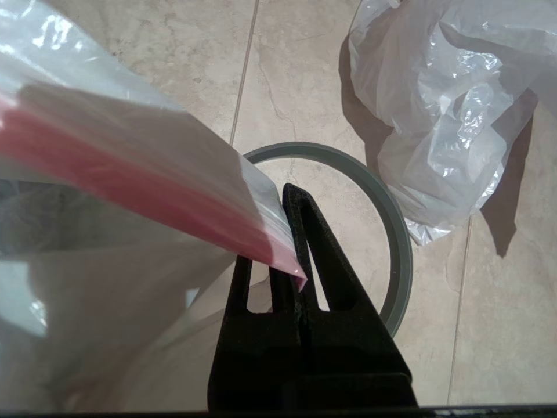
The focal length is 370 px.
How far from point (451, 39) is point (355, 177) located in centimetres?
15.8

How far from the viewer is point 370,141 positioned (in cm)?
42.1

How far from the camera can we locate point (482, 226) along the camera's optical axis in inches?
18.18

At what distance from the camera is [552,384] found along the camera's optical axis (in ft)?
1.58

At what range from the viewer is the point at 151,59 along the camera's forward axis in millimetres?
351

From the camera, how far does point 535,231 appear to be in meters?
0.49

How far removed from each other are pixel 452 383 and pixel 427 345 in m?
0.06

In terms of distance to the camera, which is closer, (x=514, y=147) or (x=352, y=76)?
(x=352, y=76)

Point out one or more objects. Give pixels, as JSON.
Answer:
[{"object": "grey ring", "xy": [391, 244]}]

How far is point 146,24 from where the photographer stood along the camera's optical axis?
13.79 inches

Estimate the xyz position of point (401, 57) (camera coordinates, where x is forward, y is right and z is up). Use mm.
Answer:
(315, 100, 125)

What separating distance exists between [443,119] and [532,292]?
11.77 inches

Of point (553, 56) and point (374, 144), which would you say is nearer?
point (553, 56)

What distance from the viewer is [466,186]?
35.0 centimetres

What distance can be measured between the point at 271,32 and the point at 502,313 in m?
0.42

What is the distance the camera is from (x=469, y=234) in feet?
1.49

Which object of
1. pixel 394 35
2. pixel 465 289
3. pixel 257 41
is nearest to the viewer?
pixel 394 35

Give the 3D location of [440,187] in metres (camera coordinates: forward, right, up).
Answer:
(0.349, 0.144, 0.020)
